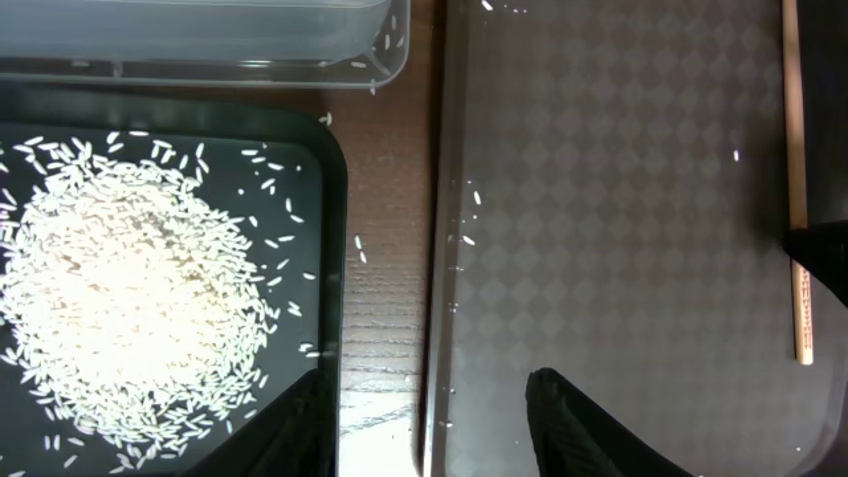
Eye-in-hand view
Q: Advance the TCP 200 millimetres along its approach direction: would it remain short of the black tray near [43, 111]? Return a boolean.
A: False
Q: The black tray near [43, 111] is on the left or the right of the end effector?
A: left
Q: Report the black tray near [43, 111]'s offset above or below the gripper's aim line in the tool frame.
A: 43 millimetres up
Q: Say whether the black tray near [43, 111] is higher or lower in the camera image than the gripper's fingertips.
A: Higher
